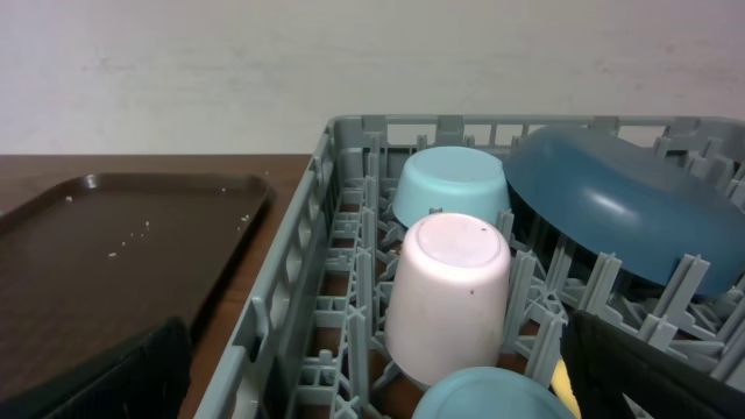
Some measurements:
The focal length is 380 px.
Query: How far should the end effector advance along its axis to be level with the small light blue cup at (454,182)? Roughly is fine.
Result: about 23 cm
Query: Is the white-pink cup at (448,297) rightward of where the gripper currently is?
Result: yes
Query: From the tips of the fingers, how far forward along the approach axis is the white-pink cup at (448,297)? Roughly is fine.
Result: about 8 cm
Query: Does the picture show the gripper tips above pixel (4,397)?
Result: yes
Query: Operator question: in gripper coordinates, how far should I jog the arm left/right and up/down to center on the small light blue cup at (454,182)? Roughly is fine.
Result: 7 cm to the right; 4 cm down
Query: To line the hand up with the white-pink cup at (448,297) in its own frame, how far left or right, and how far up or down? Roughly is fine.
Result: 4 cm to the right; 5 cm down
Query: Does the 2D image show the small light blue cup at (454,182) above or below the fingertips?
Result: above
